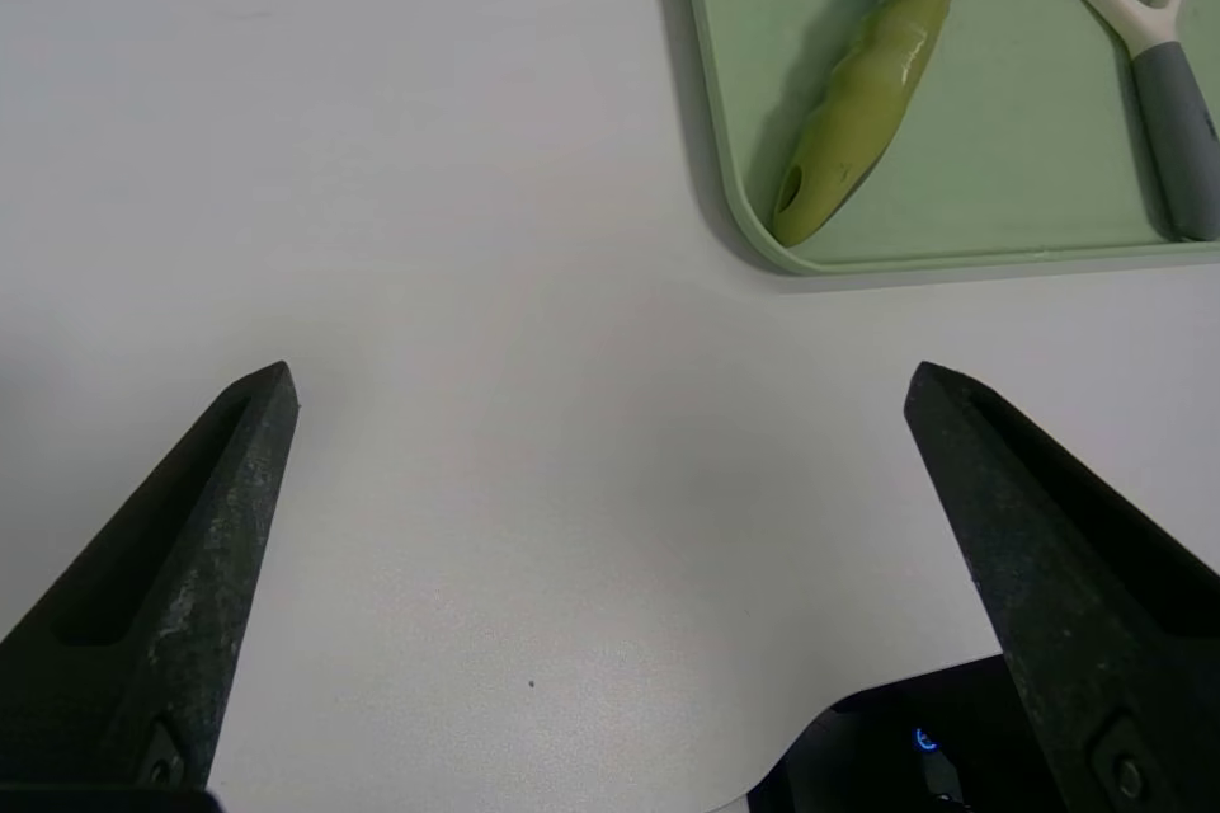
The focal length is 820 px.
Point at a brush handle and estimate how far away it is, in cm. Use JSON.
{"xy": [855, 111], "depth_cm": 27.4}
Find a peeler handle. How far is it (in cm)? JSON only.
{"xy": [1182, 151], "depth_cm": 33.7}
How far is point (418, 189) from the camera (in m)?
0.255
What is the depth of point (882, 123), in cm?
27.5
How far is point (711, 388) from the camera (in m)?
0.276
